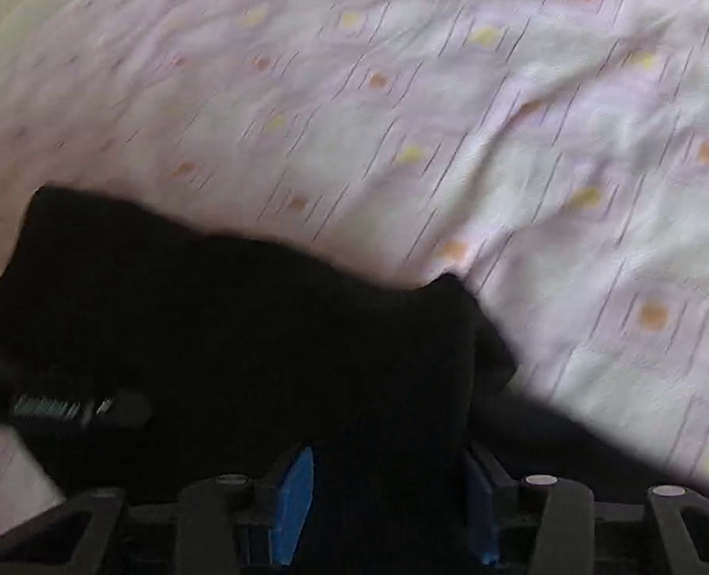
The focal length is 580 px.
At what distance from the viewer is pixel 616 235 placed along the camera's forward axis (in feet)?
0.740

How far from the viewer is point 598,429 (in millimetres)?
192

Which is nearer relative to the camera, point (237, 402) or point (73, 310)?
point (237, 402)

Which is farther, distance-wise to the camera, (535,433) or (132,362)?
(132,362)

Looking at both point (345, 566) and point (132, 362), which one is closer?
point (345, 566)

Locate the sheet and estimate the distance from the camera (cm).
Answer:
[642,113], 24.4 cm

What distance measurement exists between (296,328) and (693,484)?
0.160 metres

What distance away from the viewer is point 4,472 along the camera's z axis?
30.7 centimetres

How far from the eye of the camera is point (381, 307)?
0.210 metres

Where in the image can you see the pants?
[243, 334]

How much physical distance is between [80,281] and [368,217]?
175 mm

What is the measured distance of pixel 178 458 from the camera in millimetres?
225

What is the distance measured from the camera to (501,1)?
307mm

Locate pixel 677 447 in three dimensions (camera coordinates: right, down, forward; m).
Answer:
(0.114, 0.056, 0.181)

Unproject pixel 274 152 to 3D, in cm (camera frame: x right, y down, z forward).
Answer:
(-4.5, -7.6, 32.1)

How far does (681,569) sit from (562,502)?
2.6 centimetres

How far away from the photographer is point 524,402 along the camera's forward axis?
196 millimetres

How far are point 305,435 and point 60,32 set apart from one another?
57.9cm

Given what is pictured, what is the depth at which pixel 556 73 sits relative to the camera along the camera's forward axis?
272 millimetres
